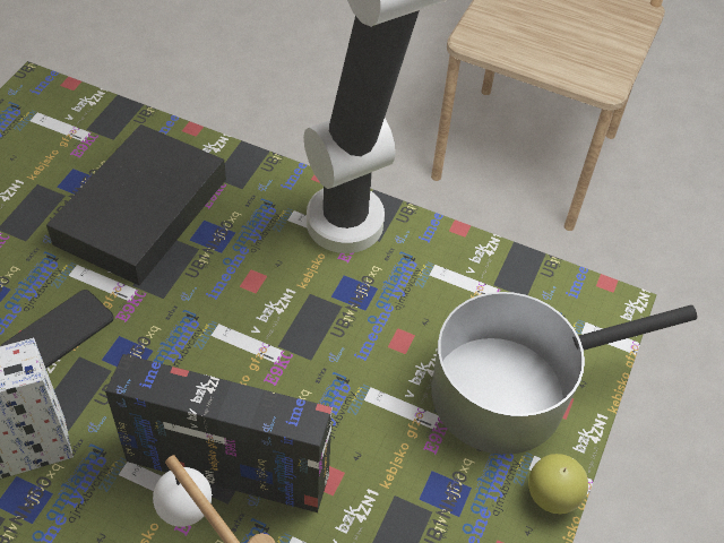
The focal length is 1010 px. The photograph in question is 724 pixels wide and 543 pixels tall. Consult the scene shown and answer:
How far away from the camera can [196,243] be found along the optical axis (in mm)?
1603

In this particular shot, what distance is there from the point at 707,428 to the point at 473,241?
3.255ft

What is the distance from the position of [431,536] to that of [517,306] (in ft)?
1.148

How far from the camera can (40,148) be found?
67.35 inches

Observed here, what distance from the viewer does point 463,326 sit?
1.464m

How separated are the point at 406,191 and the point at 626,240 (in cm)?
59.0

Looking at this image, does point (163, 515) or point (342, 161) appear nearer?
point (163, 515)

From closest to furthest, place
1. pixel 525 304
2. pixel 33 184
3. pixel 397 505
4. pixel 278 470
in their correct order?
1. pixel 278 470
2. pixel 397 505
3. pixel 525 304
4. pixel 33 184

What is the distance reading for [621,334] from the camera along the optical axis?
1.388m

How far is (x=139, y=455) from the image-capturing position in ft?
4.399

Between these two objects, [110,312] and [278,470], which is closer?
[278,470]

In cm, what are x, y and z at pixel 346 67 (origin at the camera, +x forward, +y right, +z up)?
(130.5, -2.0, 26.5)

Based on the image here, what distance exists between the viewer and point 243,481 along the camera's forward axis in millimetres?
1320

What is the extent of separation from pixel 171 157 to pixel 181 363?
1.208 feet

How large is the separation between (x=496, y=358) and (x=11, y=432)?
2.243 ft

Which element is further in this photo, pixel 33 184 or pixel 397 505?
pixel 33 184

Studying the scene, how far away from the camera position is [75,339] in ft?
4.835

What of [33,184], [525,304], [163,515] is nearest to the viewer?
[163,515]

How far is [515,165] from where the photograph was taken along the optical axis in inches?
109.14

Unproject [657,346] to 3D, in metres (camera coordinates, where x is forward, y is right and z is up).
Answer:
(2.431, 0.715, -0.182)

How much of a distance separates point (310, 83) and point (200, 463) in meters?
1.810

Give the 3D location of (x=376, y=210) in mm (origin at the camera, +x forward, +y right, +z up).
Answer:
(1617, 23, 97)

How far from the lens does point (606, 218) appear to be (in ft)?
8.762
